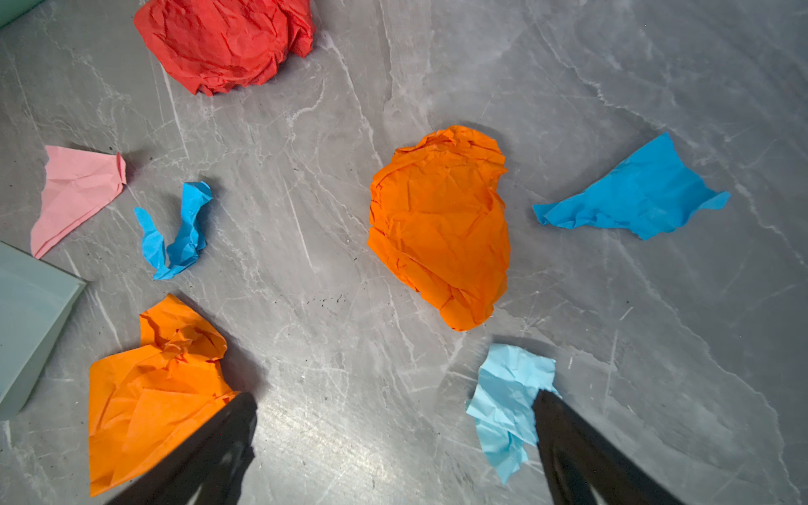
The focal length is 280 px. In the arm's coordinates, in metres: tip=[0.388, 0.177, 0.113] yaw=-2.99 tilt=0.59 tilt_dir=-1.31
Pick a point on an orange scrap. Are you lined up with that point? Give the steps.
Orange scrap: pixel (152, 384)
Spot straight below the gripper: (402, 343)
Error right in the image ~ -0.156 m
Error up in the image ~ -0.021 m
Image right, in the arm's axes = (cos(yaw), sin(yaw)) = (cos(-2.99), sin(-2.99)) = (-0.989, -0.151)
Image up, in the arm's axes = (-sin(yaw), cos(yaw)) = (0.151, -0.989)
Move = error right * image right + error up * image up = -0.156 * (-0.989, -0.151) + (-0.021) * (0.151, -0.989) = (0.151, 0.044) m
Goal = tip + move = (0.388, 0.177) + (0.151, 0.044) = (0.539, 0.221) m
Distance to move = sqrt(0.151**2 + 0.044**2) = 0.157 m
Lined up (within 0.02 m)? 0.157 >= 0.02, so no
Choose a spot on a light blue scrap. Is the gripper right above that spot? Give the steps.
Light blue scrap: pixel (507, 402)
Spot straight below the gripper: (402, 343)
Error right in the image ~ 0.063 m
Error up in the image ~ -0.029 m
Image right, in the arm's axes = (cos(yaw), sin(yaw)) = (cos(-2.99), sin(-2.99)) = (-0.989, -0.151)
Image up, in the arm's axes = (-sin(yaw), cos(yaw)) = (0.151, -0.989)
Move = error right * image right + error up * image up = 0.063 * (-0.989, -0.151) + (-0.029) * (0.151, -0.989) = (-0.067, 0.019) m
Goal = tip + move = (0.388, 0.177) + (-0.067, 0.019) = (0.321, 0.196) m
Distance to move = sqrt((-0.067)**2 + 0.019**2) = 0.070 m
Lined up (within 0.02 m)? 0.070 >= 0.02, so no
